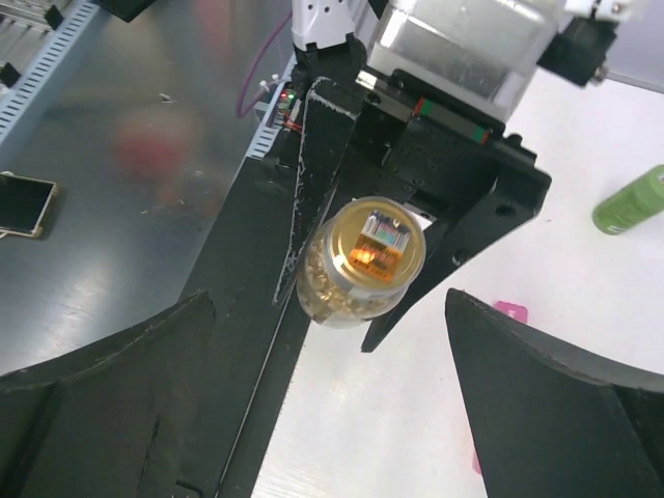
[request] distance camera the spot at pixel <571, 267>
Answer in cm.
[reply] 54.3 cm
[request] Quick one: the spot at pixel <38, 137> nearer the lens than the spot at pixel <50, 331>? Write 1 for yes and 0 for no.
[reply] 0
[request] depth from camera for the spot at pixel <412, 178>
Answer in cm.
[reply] 20.1 cm
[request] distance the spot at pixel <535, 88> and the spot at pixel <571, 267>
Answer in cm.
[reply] 30.2 cm
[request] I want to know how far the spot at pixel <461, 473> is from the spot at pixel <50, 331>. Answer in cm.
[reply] 50.7 cm
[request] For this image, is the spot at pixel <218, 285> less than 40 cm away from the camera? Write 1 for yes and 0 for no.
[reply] 0
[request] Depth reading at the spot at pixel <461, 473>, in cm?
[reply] 45.2 cm
